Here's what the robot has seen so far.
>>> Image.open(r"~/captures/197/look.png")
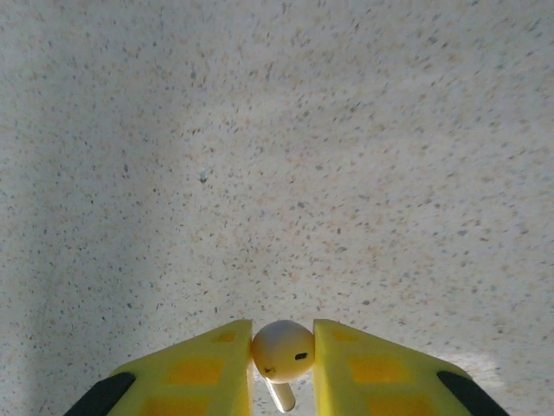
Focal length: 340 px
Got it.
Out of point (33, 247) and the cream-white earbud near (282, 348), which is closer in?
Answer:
The cream-white earbud near (282, 348).
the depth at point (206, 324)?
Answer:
About 9.6 inches.
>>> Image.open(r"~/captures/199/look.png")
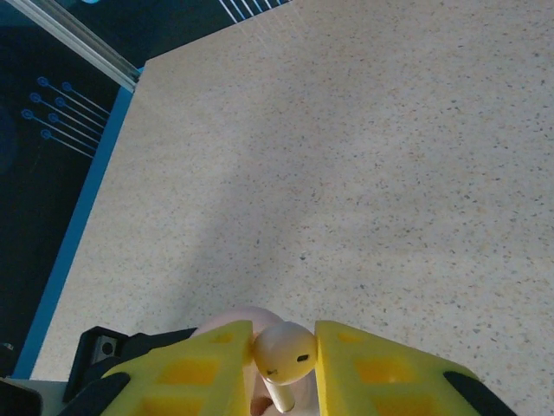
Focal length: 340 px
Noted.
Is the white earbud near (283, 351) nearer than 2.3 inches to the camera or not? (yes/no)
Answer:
No.
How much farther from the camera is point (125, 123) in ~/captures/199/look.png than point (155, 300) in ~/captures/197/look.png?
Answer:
16.9 inches.
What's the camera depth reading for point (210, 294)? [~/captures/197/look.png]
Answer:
About 9.5 inches.
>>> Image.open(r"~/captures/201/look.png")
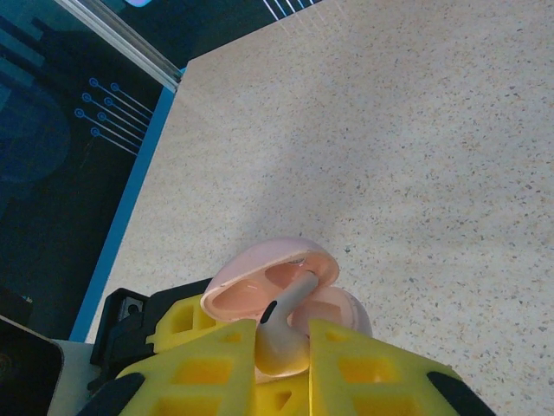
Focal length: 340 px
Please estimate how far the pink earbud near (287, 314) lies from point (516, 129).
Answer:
About 12.4 inches.
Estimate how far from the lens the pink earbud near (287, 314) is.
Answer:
About 3.7 inches.
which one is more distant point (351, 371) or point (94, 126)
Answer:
Point (94, 126).
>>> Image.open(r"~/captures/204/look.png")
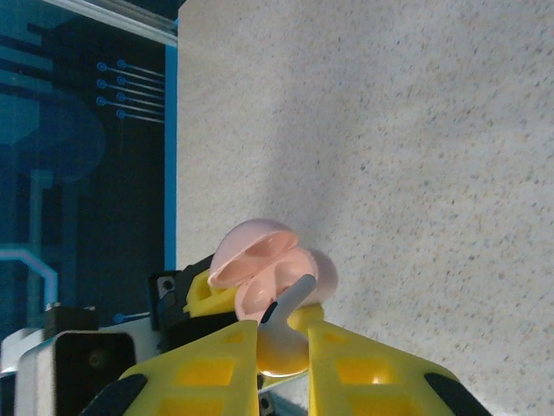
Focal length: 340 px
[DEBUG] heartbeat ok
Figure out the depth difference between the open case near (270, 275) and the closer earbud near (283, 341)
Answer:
About 2.3 inches.
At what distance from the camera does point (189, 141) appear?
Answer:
About 26.3 inches.
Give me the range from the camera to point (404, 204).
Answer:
About 12.6 inches.
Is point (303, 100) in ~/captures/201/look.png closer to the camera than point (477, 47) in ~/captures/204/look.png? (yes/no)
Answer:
No.
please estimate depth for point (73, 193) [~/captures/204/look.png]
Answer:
About 25.8 inches.
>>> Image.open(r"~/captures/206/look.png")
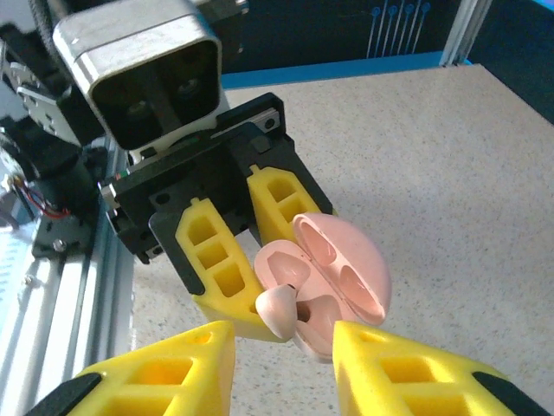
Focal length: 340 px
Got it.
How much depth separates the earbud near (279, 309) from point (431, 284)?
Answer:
About 11.2 inches.
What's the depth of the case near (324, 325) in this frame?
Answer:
About 4.7 inches.
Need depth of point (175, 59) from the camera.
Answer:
About 3.9 inches.
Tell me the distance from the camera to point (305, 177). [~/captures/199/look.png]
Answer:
About 15.8 inches.
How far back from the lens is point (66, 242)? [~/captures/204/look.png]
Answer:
About 25.2 inches.
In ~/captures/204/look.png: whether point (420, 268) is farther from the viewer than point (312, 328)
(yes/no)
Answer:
Yes.
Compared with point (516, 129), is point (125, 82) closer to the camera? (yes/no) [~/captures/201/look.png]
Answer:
No.
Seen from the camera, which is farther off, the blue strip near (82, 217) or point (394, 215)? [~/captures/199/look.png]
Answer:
The blue strip near (82, 217).
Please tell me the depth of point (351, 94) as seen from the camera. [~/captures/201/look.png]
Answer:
About 17.2 inches.
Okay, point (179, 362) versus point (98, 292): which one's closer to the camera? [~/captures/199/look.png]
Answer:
Point (179, 362).
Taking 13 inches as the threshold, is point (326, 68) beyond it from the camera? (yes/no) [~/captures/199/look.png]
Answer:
Yes.
